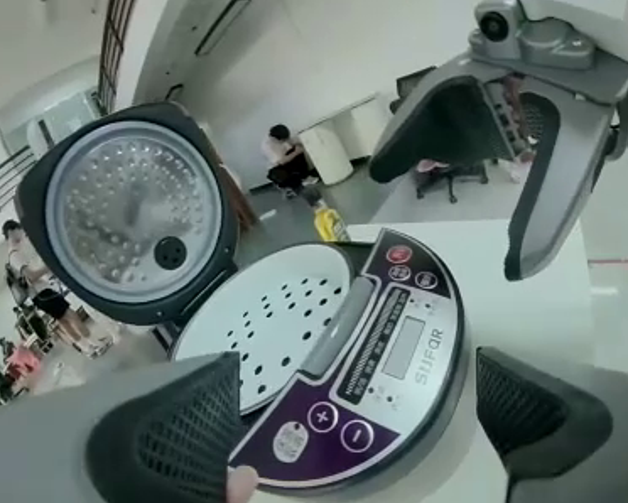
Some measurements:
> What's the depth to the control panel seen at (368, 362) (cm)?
13.6 cm
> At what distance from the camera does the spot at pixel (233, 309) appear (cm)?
36.4 cm
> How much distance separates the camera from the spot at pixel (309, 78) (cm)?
264.7 cm
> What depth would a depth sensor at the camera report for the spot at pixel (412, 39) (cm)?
174.2 cm
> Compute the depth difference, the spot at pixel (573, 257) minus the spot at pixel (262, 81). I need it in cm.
-277.9 cm
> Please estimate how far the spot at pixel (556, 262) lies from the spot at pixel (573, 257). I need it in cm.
3.3 cm
